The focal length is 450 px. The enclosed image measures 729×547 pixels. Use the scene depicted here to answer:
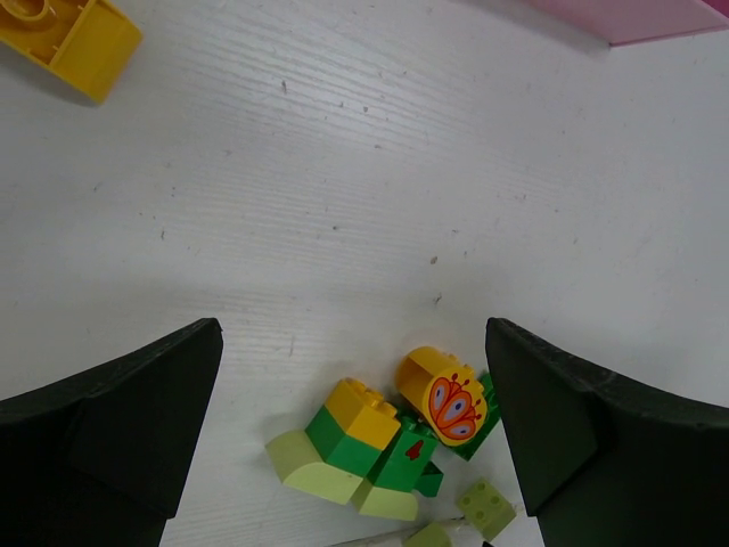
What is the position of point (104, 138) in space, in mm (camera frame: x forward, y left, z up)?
(180, 107, 58)

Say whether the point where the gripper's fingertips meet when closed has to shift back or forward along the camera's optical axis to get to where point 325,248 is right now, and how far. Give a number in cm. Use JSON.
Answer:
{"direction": "forward", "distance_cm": 9.0}

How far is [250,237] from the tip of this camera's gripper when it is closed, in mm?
95

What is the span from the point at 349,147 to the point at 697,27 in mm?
207

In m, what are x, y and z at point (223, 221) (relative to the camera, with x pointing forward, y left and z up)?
(0.211, 0.068, 0.028)

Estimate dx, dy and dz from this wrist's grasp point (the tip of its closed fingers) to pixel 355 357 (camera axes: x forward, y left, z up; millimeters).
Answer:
(120, 1, -30)

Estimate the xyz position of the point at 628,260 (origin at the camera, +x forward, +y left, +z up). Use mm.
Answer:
(372, -219, 16)

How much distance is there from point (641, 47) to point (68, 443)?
388 mm

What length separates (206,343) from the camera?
141 mm

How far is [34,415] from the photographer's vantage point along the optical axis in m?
0.072

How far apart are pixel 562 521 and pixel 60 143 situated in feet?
0.685

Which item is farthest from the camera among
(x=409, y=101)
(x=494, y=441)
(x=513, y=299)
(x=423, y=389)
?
(x=494, y=441)

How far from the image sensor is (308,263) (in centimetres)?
23.7

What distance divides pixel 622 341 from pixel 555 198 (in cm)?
17.7

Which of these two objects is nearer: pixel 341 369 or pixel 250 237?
pixel 250 237

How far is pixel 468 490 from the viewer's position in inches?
14.04

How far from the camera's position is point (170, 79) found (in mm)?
185

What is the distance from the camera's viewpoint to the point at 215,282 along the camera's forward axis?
8.55 inches

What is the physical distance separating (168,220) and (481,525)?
30.6cm

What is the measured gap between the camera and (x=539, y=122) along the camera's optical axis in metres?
0.285

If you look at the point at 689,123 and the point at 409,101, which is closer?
the point at 409,101

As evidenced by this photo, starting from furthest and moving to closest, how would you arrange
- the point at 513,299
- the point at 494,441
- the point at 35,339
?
1. the point at 494,441
2. the point at 513,299
3. the point at 35,339

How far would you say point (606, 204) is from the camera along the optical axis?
338mm

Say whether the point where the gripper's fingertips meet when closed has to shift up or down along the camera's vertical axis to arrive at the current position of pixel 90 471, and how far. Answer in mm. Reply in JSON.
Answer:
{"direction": "down", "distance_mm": 19}

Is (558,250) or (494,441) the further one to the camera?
(494,441)

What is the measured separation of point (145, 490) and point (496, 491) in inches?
12.27

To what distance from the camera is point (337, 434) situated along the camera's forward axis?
0.246m
